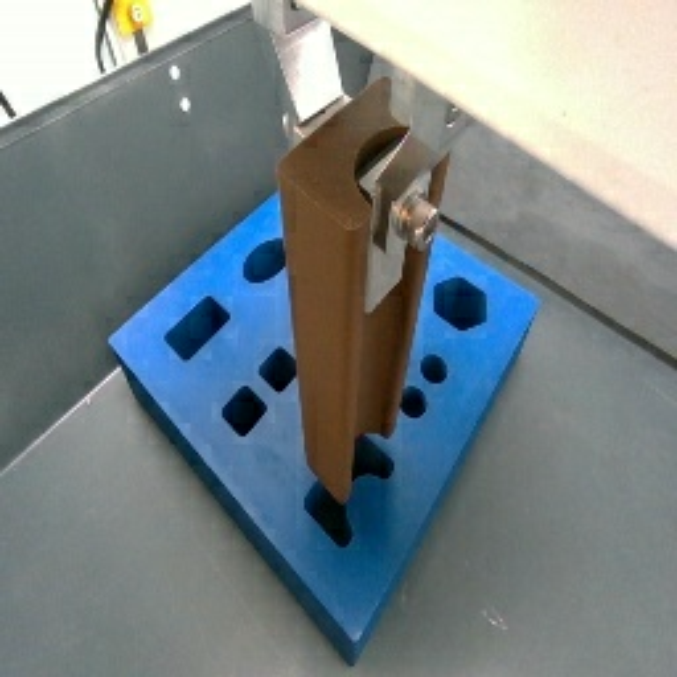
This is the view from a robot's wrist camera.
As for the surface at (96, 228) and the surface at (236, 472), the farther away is the surface at (96, 228).
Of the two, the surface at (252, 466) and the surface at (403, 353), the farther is the surface at (252, 466).
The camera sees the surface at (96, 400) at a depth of 331 mm.
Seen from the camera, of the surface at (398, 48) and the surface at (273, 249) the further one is the surface at (273, 249).
